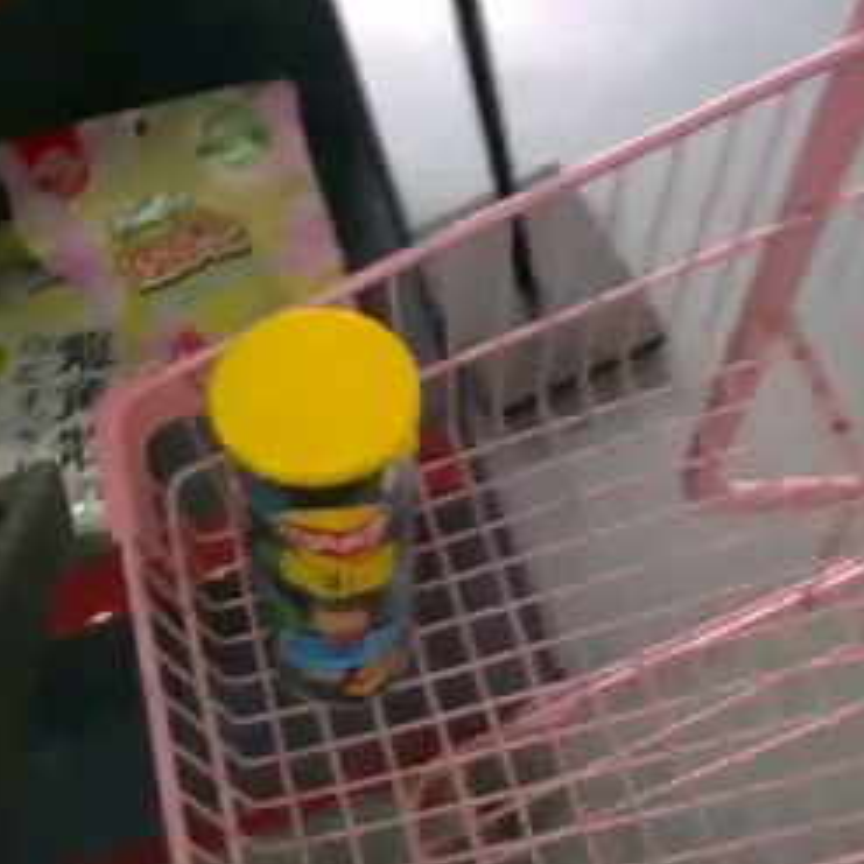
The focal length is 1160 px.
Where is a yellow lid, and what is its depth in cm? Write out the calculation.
Location: (316, 386)
Edge pixels: (211, 398), (418, 398)
Apparent size = 418 - 211 = 207 px
True size ~ 6.8 cm
Depth = focal length * true size / apparent size = 1160 * 6.8 / 207 = 38.1 cm
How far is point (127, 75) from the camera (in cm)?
78.6
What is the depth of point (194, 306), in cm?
68.5
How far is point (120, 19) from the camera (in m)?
0.752
